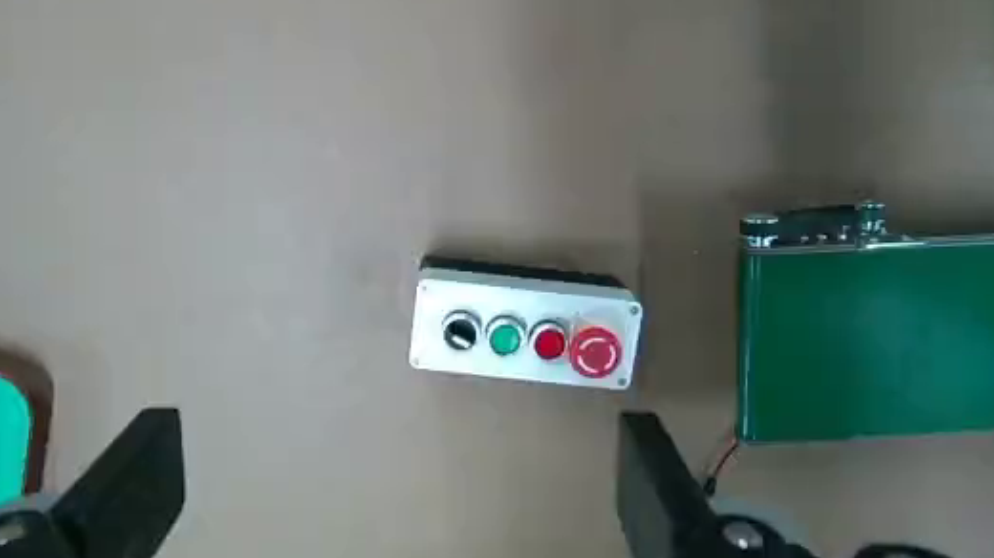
Ignore everything else; how wide is the red mushroom stop button at pixel (597, 352), in centimetres? No need to be exact. Leave out the unit. 4
Find the depth of the red mushroom stop button at pixel (597, 352). (in centimetres) No need to be exact. Leave out the unit. 54
Need depth of the control box at pixel (490, 320) from the camera. (in centimetres) No need to be exact. Leave out the unit. 56
